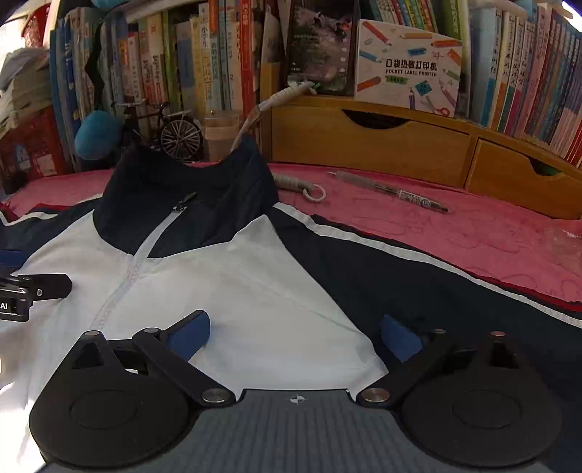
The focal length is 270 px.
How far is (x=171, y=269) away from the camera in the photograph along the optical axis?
0.572ft

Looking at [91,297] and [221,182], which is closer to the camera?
[91,297]

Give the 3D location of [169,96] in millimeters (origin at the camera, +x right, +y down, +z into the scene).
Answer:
(-181, -218, 313)

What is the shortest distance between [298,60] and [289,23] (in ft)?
0.17

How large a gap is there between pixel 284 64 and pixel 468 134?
0.769 feet

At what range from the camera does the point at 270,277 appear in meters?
0.16

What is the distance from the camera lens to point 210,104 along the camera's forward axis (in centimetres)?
31.8

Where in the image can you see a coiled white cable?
[295, 184]

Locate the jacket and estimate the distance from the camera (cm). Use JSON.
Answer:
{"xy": [255, 291], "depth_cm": 15.8}

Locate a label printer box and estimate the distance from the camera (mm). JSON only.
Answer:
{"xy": [407, 69], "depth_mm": 221}

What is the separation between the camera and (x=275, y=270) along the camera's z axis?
16.9cm

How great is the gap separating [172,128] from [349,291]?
32.5 cm

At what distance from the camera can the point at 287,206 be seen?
0.21m

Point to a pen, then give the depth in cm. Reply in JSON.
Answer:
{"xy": [393, 193], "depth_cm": 27.5}

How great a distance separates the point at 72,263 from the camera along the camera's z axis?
0.554ft

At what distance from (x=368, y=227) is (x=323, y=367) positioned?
0.468ft

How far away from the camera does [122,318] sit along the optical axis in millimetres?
140

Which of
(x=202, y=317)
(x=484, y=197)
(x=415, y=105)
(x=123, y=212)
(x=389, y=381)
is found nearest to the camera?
(x=389, y=381)

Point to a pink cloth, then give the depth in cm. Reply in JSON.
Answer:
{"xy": [455, 233], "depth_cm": 22.9}

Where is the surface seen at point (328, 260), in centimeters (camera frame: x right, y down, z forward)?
(2.1, 0.7, 17.8)

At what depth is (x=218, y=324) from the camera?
0.471ft

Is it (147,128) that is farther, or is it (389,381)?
(147,128)
